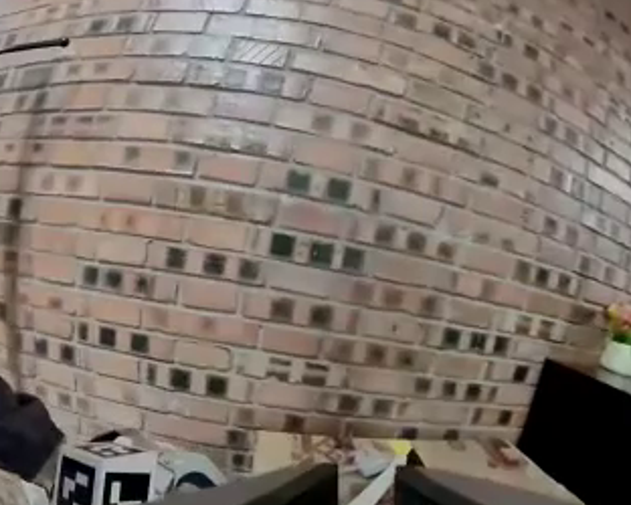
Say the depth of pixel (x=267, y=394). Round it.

roughly 57 cm

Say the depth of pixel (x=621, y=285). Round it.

roughly 58 cm

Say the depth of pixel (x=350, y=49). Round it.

roughly 58 cm

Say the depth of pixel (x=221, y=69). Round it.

roughly 58 cm

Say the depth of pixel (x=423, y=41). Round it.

roughly 59 cm

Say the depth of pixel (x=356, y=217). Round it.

roughly 58 cm

